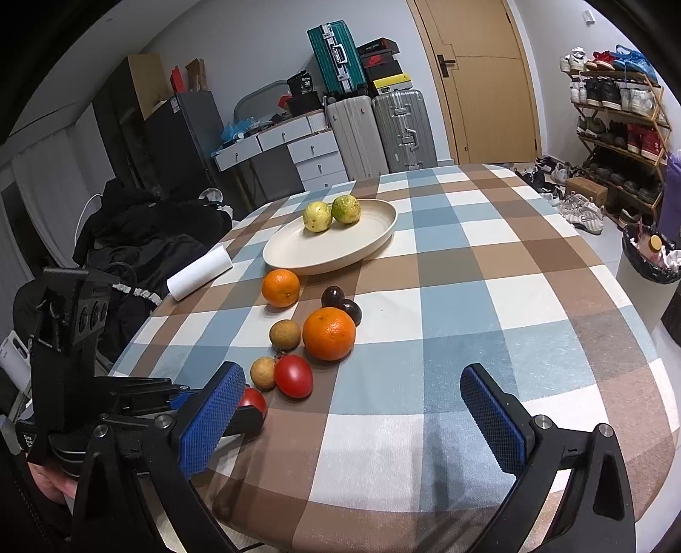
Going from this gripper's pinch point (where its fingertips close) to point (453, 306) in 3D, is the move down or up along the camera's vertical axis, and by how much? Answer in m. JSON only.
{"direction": "up", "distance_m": 0.026}

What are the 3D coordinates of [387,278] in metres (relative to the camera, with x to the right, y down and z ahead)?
(0.037, -0.017, 0.274)

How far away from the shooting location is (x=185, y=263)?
658mm

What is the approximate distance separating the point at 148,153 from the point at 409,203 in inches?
104.67

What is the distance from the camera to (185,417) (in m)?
0.07

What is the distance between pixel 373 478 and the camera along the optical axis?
127mm

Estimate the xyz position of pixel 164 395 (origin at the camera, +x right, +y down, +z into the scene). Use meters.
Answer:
(-0.145, 0.078, 0.152)

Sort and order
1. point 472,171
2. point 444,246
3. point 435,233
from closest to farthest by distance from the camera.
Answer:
point 444,246
point 435,233
point 472,171

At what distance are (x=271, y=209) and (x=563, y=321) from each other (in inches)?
26.45

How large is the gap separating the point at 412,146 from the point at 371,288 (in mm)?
1642

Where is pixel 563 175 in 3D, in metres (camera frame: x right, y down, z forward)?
(1.491, -0.840, 1.252)

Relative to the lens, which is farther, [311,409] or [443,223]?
[443,223]

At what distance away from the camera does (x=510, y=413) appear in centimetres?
7.0

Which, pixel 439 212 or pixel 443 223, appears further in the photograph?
pixel 439 212

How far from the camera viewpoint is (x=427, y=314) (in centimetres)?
21.9

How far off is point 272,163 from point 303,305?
7.525 ft

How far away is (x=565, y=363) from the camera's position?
13.8 cm

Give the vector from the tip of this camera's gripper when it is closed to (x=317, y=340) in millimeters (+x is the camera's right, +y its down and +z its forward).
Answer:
(-27, -2, 60)

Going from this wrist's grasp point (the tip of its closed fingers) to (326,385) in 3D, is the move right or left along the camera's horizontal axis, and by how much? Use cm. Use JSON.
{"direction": "left", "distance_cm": 2.1}

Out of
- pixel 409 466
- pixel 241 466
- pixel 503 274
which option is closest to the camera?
pixel 409 466

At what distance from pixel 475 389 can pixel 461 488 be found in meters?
0.07

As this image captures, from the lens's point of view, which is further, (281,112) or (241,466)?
(281,112)

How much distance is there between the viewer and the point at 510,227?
288 millimetres

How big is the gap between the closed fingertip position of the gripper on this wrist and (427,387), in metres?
0.07

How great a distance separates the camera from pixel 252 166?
2.08 metres

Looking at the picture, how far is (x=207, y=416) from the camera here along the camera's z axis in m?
0.07

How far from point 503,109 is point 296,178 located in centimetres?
201.6
